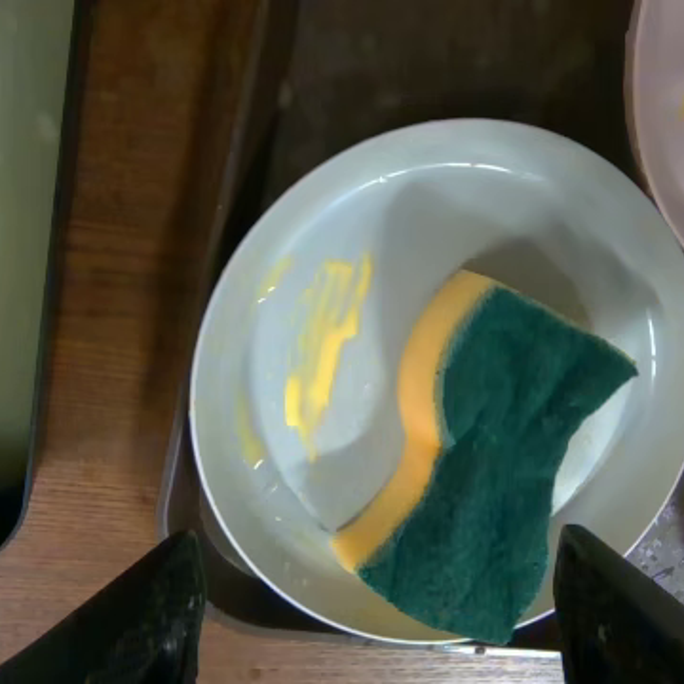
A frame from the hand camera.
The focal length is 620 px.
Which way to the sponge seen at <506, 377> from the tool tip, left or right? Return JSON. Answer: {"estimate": "right"}
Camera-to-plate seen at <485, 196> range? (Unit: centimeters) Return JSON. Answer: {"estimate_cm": 22.3}
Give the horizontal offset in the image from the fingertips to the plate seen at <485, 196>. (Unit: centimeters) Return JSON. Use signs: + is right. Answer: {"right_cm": 3.7}
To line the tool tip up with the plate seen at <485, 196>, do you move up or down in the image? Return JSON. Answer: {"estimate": "up"}
